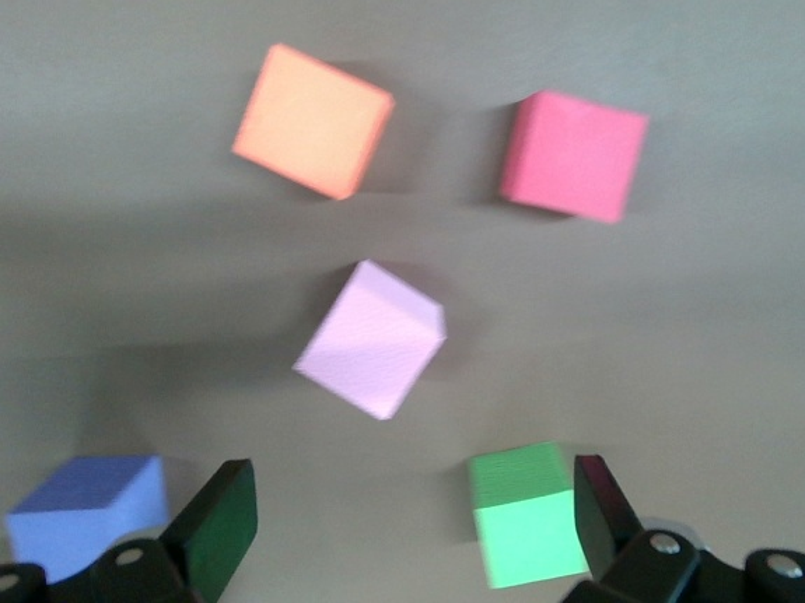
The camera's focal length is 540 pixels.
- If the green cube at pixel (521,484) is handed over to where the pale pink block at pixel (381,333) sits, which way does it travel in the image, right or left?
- left
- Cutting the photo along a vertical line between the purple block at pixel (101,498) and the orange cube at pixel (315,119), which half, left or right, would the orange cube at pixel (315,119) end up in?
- right
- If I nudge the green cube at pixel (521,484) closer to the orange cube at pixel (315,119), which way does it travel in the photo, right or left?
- left
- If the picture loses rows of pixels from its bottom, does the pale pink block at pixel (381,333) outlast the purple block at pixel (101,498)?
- yes
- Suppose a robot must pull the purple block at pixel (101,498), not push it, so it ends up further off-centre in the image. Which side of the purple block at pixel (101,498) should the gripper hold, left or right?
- left
